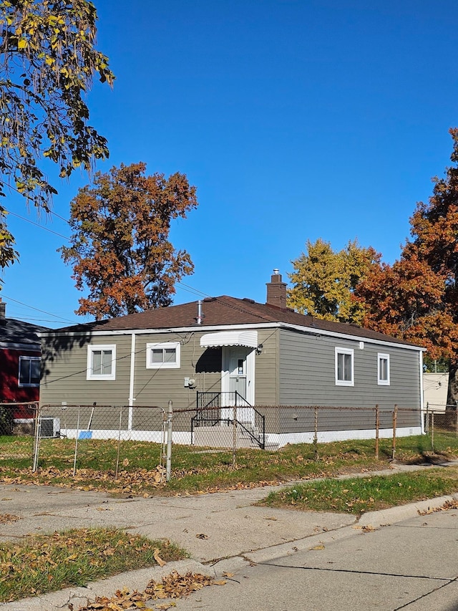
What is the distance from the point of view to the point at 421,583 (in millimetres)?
6918

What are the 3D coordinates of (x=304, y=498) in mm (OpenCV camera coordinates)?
(1215, 3108, 11352)

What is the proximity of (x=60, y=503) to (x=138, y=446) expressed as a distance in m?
9.28

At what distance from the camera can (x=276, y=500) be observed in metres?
11.4

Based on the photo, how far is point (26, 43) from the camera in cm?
1163

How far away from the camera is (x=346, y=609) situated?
611 centimetres

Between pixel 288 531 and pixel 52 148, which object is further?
pixel 52 148

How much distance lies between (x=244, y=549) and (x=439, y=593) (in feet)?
8.30

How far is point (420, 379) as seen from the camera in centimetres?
3017

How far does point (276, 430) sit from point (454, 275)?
2093 cm

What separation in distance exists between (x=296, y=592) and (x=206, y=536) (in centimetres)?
235

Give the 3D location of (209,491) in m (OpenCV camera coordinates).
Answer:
(-0.35, 3.34, 12.68)

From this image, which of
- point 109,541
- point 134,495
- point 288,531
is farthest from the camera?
point 134,495

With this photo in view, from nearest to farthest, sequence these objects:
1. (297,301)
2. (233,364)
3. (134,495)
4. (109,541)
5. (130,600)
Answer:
(130,600)
(109,541)
(134,495)
(233,364)
(297,301)

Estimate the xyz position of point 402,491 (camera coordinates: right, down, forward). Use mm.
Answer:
(3022, 3240, 12289)

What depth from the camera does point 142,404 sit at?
23.7 meters

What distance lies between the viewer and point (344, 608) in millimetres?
6148

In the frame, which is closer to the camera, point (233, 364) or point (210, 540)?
point (210, 540)

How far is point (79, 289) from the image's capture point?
4078 cm

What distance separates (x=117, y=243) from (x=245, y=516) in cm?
3254

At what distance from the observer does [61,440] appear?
23.3 meters

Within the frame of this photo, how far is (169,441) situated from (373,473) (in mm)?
5202

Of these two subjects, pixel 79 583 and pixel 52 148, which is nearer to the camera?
pixel 79 583
